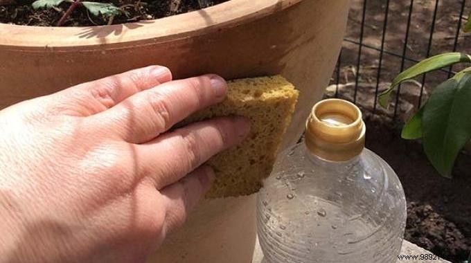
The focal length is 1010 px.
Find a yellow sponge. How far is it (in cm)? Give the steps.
Position in the image: (260, 139)
Opposite edges: (228, 196), (271, 77)
Size in pixels = sqrt((271 - 228)^2 + (196 - 77)^2) = 127 px
True size ≈ 6.8 cm
Distance from the camera = focal length * true size / size in pixels = 1010 * 6.8 / 127 = 54.1 cm
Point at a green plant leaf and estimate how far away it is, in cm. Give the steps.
Position in the image: (413, 127)
Opposite edges: (407, 139), (423, 106)
Size in pixels = sqrt((423 - 407)^2 + (139 - 106)^2) = 37 px
True size ≈ 2.1 cm
Distance from the camera = focal length * true size / size in pixels = 1010 * 2.1 / 37 = 57.3 cm
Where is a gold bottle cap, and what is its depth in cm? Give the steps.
Position in the image: (335, 130)
Opposite edges: (330, 99), (341, 160)
Size in pixels = sqrt((341 - 330)^2 + (160 - 99)^2) = 62 px
True size ≈ 3.4 cm
Distance from the camera = focal length * true size / size in pixels = 1010 * 3.4 / 62 = 55.4 cm
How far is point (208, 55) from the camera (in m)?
0.514
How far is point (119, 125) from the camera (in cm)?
49.4
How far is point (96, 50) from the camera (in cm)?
49.9
